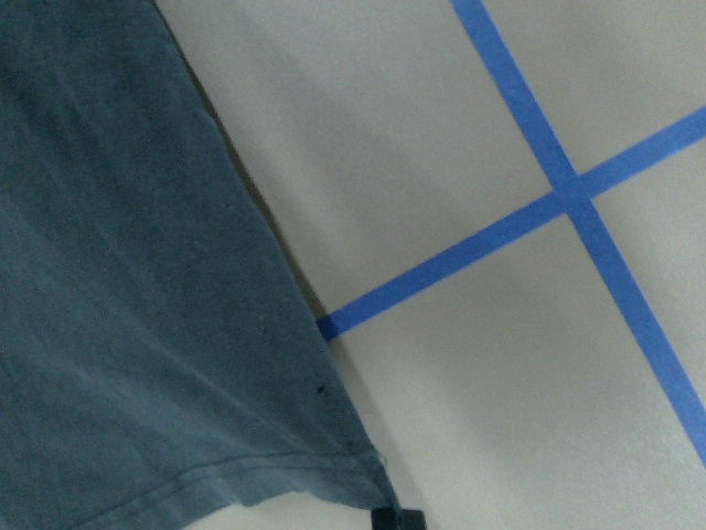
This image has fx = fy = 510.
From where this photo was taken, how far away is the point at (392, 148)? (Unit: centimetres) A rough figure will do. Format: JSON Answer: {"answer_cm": 20}
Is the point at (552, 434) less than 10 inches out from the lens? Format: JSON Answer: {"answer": true}
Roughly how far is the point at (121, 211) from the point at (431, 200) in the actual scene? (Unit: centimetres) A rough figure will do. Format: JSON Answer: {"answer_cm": 12}
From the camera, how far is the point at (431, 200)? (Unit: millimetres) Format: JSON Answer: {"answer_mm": 201}
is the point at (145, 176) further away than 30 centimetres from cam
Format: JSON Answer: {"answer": false}
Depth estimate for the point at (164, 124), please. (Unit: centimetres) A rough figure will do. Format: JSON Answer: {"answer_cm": 20}
